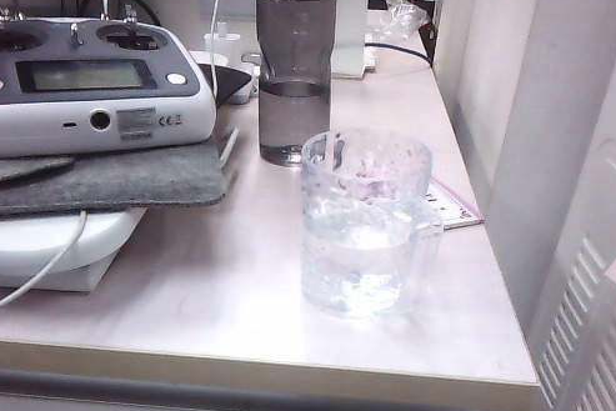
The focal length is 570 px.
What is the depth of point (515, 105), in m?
0.529
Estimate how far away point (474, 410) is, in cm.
33.7
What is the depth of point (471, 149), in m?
0.701
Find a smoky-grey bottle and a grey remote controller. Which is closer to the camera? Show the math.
Smoky-grey bottle: pixel (294, 73), depth ≈ 51.6 cm
Grey remote controller: pixel (78, 85), depth ≈ 38.3 cm
Compare the depths: 38.3 < 51.6
Closer: grey remote controller
